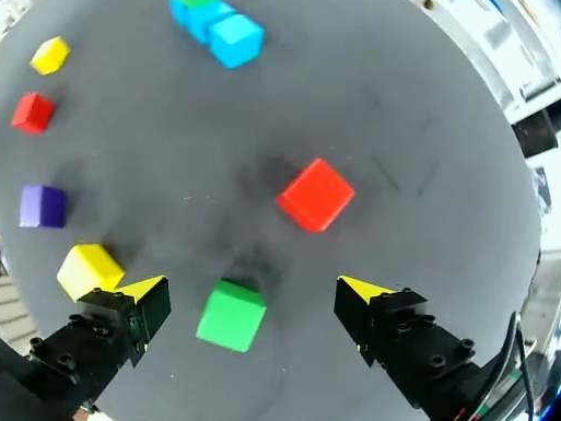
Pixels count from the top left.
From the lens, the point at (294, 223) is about 15.1 centimetres away.
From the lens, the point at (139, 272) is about 13.1 centimetres away.
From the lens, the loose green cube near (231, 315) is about 10.9 centimetres away.
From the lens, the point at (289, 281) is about 14.7 centimetres away.
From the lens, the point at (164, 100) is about 14.5 centimetres away.
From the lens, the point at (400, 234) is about 16.5 centimetres away.
